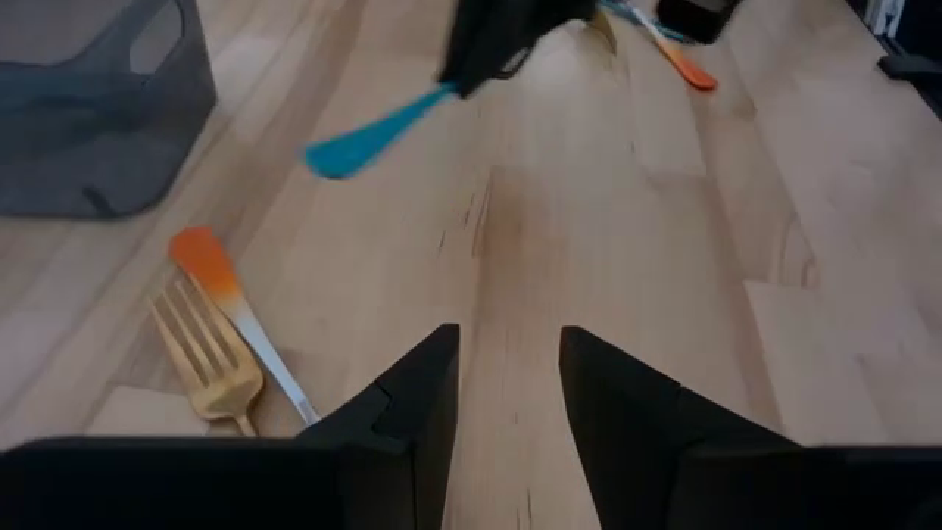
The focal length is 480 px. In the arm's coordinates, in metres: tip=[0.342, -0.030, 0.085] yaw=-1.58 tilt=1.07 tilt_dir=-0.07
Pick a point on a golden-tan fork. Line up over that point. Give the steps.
Golden-tan fork: pixel (224, 380)
Where the gripper would land: (476, 479)
Error right in the image ≈ -0.101 m
Error up in the image ≈ 0.033 m
Image right, in the arm's axes = (cos(yaw), sin(yaw)) = (cos(-1.58), sin(-1.58)) = (-0.009, -1.000)
Image up, in the arm's axes = (-sin(yaw), cos(yaw)) = (1.000, -0.009)
Move = error right * image right + error up * image up = -0.101 * (-0.009, -1.000) + 0.033 * (1.000, -0.009) = (0.034, 0.101) m
New position = tip + move = (0.342, -0.030) + (0.034, 0.101) = (0.376, 0.071) m
Distance to move = sqrt(0.034^2 + 0.101^2) = 0.107 m
Lined up before the move (within 0.02 m)? 0.107 >= 0.02, so no
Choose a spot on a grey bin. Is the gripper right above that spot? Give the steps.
Grey bin: pixel (106, 74)
Where the gripper would land: (476, 479)
Error right in the image ≈ -0.157 m
Error up in the image ≈ 0.128 m
Image right, in the arm's axes = (cos(yaw), sin(yaw)) = (cos(-1.58), sin(-1.58)) = (-0.009, -1.000)
Image up, in the arm's axes = (-sin(yaw), cos(yaw)) = (1.000, -0.009)
Move = error right * image right + error up * image up = -0.157 * (-0.009, -1.000) + 0.128 * (1.000, -0.009) = (0.129, 0.156) m
New position = tip + move = (0.342, -0.030) + (0.129, 0.156) = (0.471, 0.126) m
Distance to move = sqrt(0.129^2 + 0.156^2) = 0.202 m
Lined up (within 0.02 m)? 0.202 >= 0.02, so no
